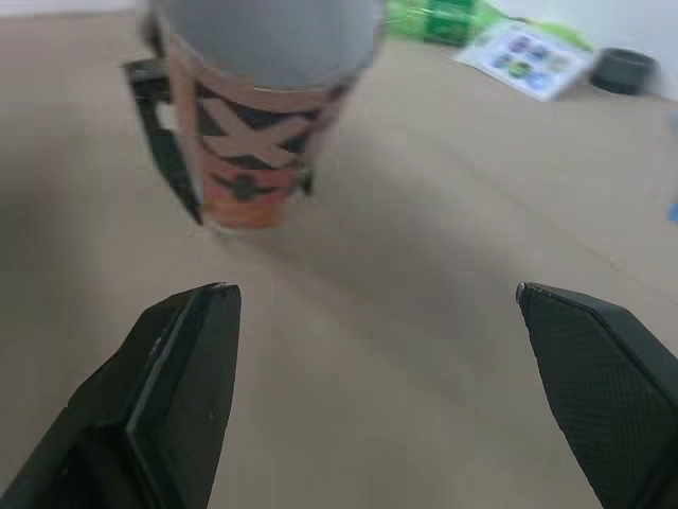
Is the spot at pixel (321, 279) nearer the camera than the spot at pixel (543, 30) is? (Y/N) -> Y.
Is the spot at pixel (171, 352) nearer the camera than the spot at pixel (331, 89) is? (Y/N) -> Y.
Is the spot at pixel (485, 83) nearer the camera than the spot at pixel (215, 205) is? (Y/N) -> N.
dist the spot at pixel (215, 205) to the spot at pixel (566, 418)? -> ~17.0 cm.
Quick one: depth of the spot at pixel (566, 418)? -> ~8.2 cm.
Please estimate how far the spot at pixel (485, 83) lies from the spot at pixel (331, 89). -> ~43.4 cm.
